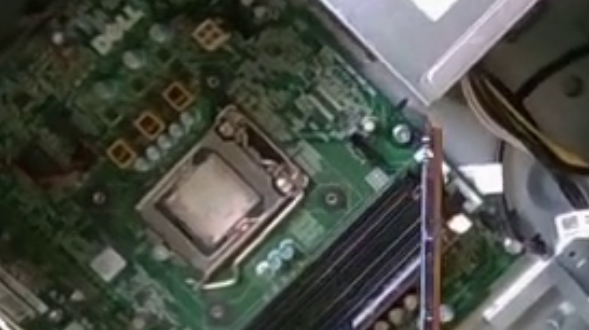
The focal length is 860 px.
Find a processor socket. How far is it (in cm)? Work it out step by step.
Location: (231, 186)
Edges: (169, 247), (273, 143)
Span in pixels = √((273 - 169)² + (247 - 143)²) = 147 px
Physical span ≈ 6.7 cm
Distance = focal length × physical span / span in pixels = 860 × 6.7 / 147 = 39.2 cm
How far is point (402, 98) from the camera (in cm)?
39.1
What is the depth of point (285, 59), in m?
0.38
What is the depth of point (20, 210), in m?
0.39
